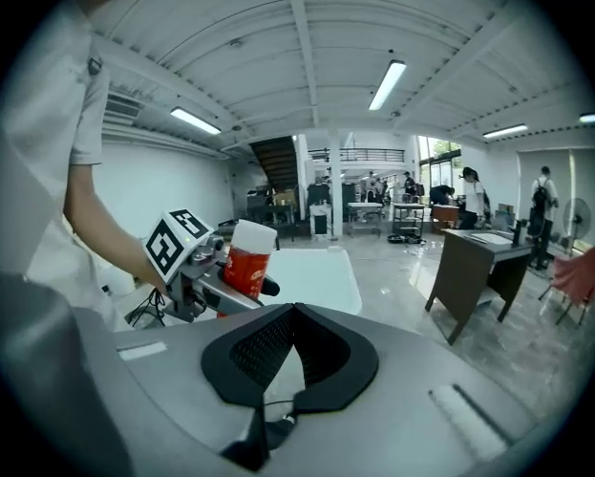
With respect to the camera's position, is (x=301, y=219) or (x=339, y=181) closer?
(x=339, y=181)

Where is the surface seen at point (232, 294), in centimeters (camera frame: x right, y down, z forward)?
(-7.6, 6.7, 15.6)

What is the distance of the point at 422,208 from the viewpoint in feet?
9.040

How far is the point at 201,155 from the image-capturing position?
321.3 cm

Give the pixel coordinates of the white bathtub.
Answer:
(315, 272)

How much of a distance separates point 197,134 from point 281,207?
267.1 cm

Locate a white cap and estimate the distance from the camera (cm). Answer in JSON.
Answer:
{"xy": [255, 236], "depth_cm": 16.8}

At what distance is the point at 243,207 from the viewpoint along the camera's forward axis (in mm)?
4837

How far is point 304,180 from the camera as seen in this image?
3.664m

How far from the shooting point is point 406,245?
2436 mm

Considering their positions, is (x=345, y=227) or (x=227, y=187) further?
(x=227, y=187)

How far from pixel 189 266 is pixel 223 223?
4833 mm

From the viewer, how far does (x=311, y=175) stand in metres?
4.044

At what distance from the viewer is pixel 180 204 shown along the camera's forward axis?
2842 mm

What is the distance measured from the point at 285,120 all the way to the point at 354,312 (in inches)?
147.16

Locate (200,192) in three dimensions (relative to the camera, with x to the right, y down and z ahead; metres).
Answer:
(-2.681, -1.252, 3.431)

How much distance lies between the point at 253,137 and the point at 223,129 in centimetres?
77.2

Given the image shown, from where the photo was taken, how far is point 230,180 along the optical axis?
15.234 feet
